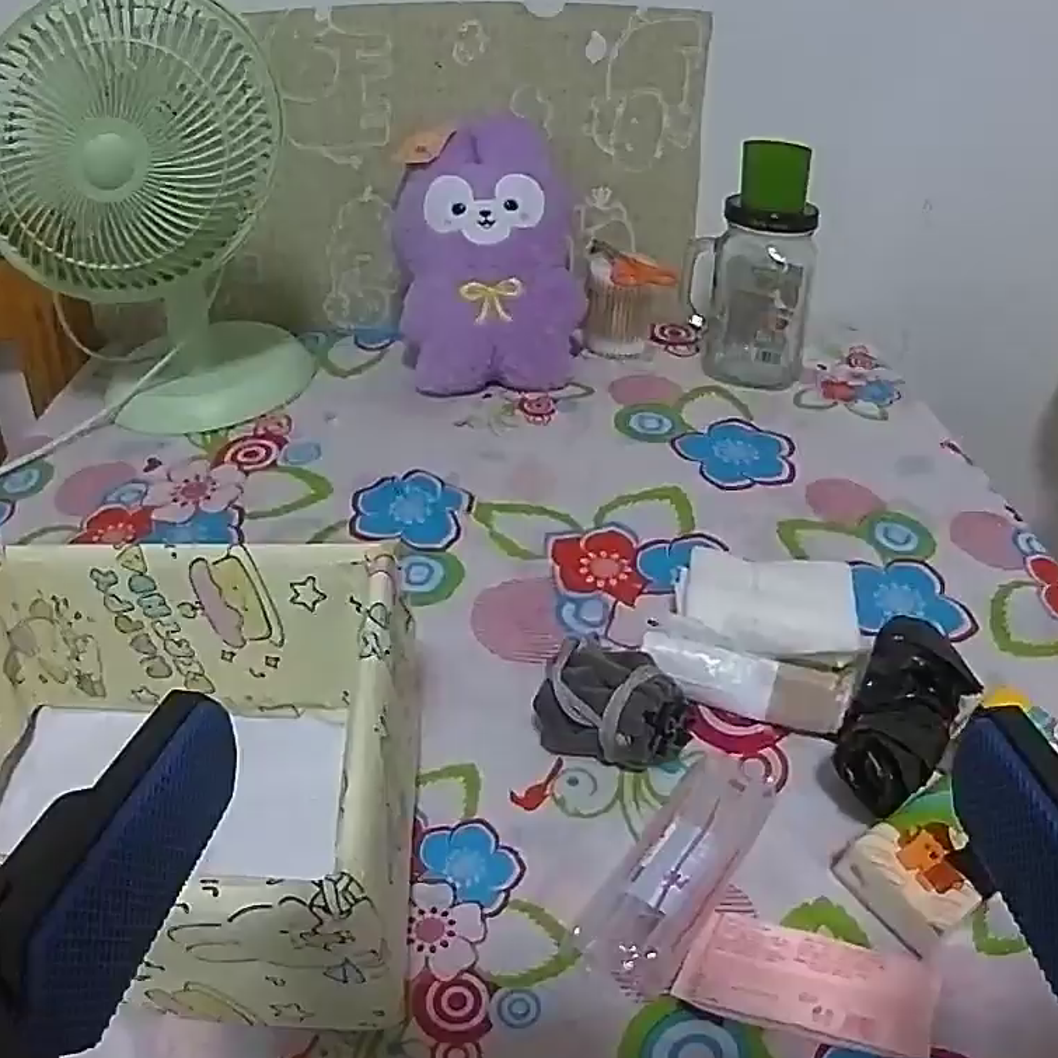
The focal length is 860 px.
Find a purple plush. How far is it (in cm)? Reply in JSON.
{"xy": [482, 216], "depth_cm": 62.5}
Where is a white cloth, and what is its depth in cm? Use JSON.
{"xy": [771, 608], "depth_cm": 40.0}
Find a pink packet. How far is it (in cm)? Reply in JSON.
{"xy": [802, 981], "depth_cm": 25.1}
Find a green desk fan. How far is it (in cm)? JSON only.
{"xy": [125, 115], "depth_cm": 42.7}
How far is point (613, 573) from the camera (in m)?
0.46
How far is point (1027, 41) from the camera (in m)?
0.68
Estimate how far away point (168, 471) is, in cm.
53.5
